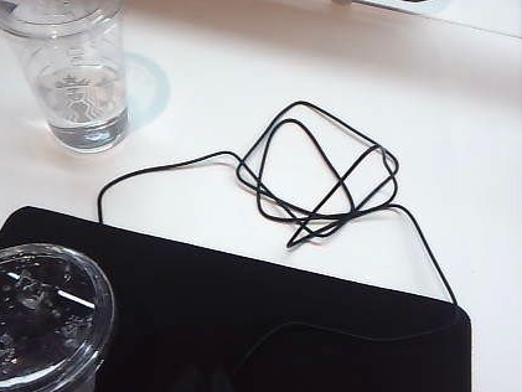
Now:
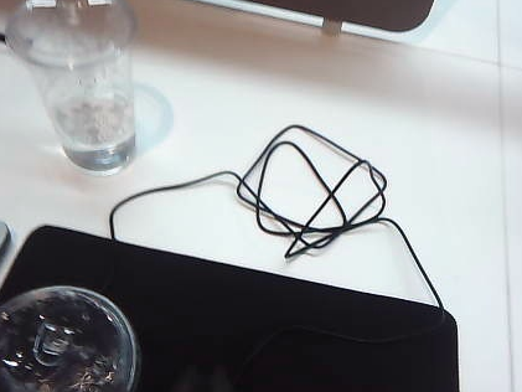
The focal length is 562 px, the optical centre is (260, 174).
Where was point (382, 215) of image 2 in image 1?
[393, 201]
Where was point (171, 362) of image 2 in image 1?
[162, 359]
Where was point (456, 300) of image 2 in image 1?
[471, 296]
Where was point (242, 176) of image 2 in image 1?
[242, 157]
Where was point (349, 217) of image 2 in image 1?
[357, 203]
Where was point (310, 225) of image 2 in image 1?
[317, 211]
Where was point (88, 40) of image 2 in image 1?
[74, 6]
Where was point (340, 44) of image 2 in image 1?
[351, 13]
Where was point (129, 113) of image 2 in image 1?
[120, 86]
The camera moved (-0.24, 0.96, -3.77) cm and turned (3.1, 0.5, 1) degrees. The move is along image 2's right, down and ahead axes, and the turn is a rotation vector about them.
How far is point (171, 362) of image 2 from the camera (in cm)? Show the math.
Match in image 1: (162, 359)
Lens distortion: small
Corrected for the turn = (162, 359) rotated by (-3.1, -0.5, -1) degrees = (159, 395)
Shift in y = 395 − 362 = 33 px
Pixels from centre = 395 − 174 = 221 px
Depth = (focal length × move down − pixels from centre × move ahead) ÷ shift = (562 × 0.96 − 221 × (-3.77)) ÷ 33 = (539.52 − (-833.17)) ÷ 33 = 1372.69 ÷ 33 = 41.6 cm
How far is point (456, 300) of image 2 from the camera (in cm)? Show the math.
Match in image 1: (471, 296)
Lens distortion: small
Corrected for the turn = (471, 296) rotated by (-3.1, -0.5, -1) degrees = (471, 324)
Shift in y = 324 − 300 = 24 px
Pixels from centre = 324 − 174 = 150 px
Depth = (focal length × move down − pixels from centre × move ahead) ÷ shift = (562 × 0.96 − 150 × (-3.77)) ÷ 24 = (539.52 − (-565.5)) ÷ 24 = 1105.02 ÷ 24 = 46.0 cm
